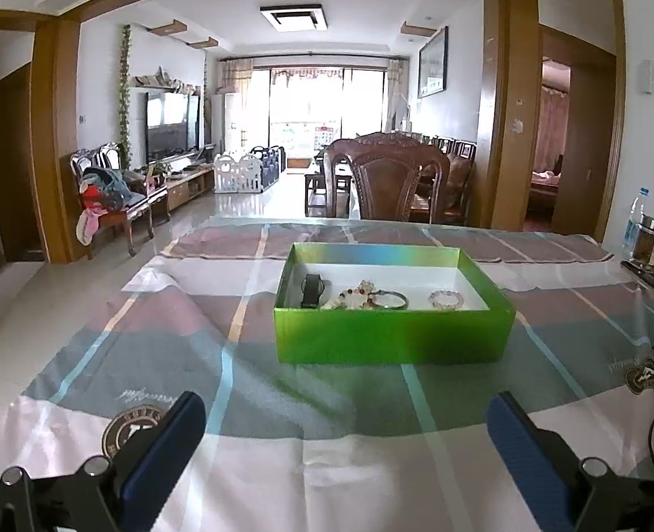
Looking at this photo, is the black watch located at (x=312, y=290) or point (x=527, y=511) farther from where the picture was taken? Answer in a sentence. Of the black watch located at (x=312, y=290) and point (x=527, y=511), the camera is farther from the black watch located at (x=312, y=290).
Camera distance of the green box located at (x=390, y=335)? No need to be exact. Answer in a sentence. Seen from the camera, the green box located at (x=390, y=335) lies at a depth of 36 cm.
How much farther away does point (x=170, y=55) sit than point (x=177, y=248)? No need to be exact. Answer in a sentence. The range offset of point (x=170, y=55) beyond point (x=177, y=248) is 317 cm.
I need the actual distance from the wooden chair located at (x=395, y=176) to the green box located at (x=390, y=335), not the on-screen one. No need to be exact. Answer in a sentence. Measured point to point, the wooden chair located at (x=395, y=176) and the green box located at (x=390, y=335) are 92 cm apart.
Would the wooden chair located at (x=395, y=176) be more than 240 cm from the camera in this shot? Nope
